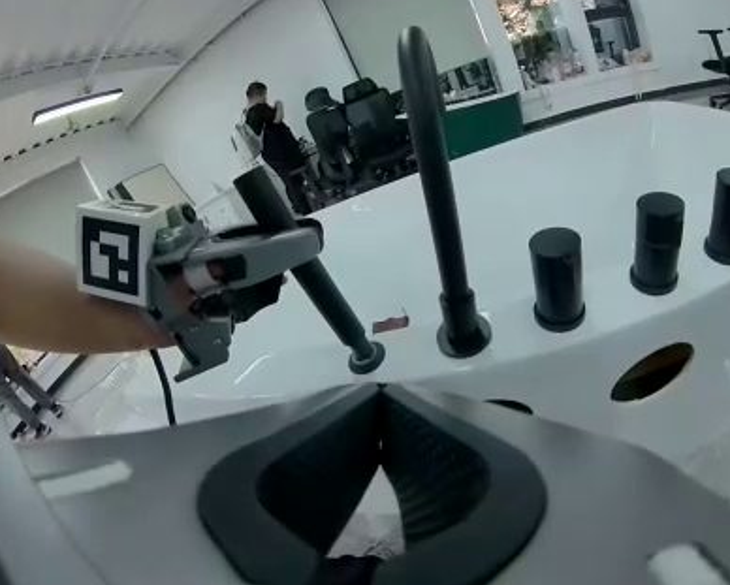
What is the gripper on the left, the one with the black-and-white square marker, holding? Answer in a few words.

A black cylindrical rod

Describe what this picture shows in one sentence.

A gripper with a square marker holds a black rod over the rim of a white bathtub with a curved black faucet and black knobs, while a person and office chairs are visible in the room behind.

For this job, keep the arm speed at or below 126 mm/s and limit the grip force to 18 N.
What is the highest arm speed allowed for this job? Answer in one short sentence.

The highest arm speed allowed is 126 mm/s.

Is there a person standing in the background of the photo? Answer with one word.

Yes

the depth at the spot seen at <364, 356> in cm? Just the number.

30.5

